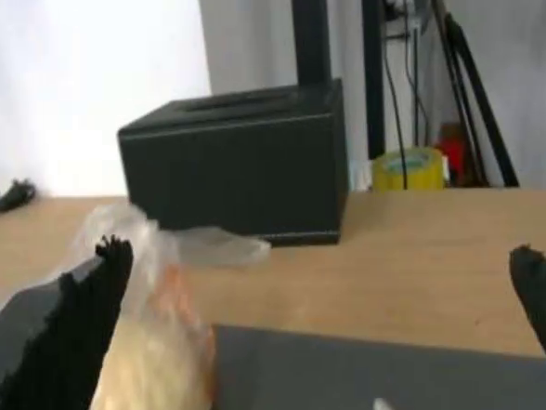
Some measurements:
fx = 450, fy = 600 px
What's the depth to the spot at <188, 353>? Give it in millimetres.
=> roughly 220 millimeters
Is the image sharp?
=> No, the image is fairly soft and blurry.
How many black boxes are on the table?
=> There is one black box on the table.
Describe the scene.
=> A black box with a slot in its top sits on a light wooden table, with a translucent plastic bag holding something pale in front of it. A dark grey surface lies along the near edge, and black gripper fingers show at both sides. Behind the table are a pale wall, dark poles, cables and a yellow roll-shaped object.
